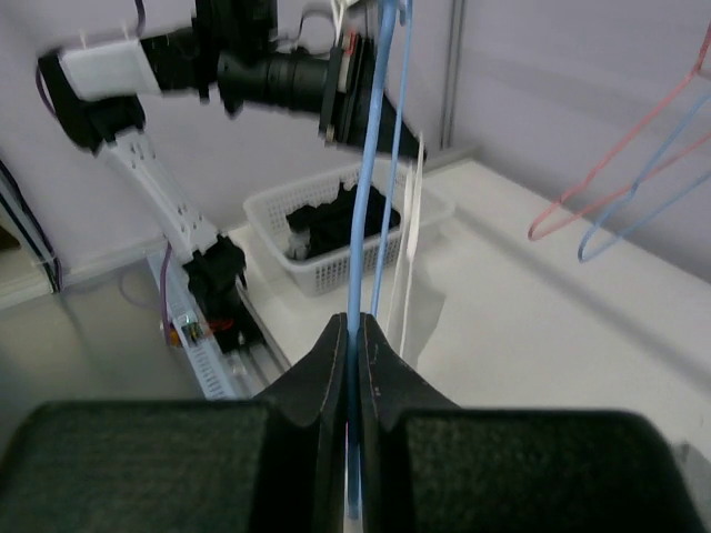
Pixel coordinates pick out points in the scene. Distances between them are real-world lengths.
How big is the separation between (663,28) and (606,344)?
530 millimetres

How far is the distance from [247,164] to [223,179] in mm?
60

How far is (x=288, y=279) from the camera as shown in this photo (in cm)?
82.9

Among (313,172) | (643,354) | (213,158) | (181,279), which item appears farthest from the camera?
(313,172)

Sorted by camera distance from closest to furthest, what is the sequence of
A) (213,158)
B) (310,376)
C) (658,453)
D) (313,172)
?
(658,453) < (310,376) < (213,158) < (313,172)

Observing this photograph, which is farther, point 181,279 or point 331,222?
point 181,279

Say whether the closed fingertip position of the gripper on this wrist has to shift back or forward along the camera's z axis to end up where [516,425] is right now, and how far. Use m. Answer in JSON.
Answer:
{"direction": "back", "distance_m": 0.117}

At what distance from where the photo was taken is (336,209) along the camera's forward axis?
0.742 meters

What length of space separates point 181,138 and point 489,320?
679mm

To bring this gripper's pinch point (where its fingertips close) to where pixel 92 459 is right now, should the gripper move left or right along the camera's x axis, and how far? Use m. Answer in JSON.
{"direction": "left", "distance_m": 0.018}

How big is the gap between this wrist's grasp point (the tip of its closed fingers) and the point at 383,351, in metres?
0.044

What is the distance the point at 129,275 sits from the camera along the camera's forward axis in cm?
86.1

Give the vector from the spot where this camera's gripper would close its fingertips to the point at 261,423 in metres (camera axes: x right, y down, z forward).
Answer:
(-0.006, -0.006, -0.116)

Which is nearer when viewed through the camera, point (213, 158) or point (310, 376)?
point (310, 376)

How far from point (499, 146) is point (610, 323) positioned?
565 millimetres

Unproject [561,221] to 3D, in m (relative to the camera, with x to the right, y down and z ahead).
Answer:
(0.444, -0.110, 0.935)

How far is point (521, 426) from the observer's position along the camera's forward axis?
3.2 cm

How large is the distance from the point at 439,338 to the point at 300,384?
64.2 centimetres

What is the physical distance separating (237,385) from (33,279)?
50.5 cm

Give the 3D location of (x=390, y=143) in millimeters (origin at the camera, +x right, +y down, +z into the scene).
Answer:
(32, -122, 411)

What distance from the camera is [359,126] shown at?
1.328ft

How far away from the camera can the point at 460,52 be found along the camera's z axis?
1.092 metres

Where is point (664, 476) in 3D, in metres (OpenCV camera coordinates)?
(0.022, 0.015, 0.031)

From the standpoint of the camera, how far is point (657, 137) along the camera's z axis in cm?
78.0

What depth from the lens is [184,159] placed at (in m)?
0.880

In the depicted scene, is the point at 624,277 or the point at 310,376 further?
the point at 624,277

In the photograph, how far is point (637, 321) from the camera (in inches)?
28.13
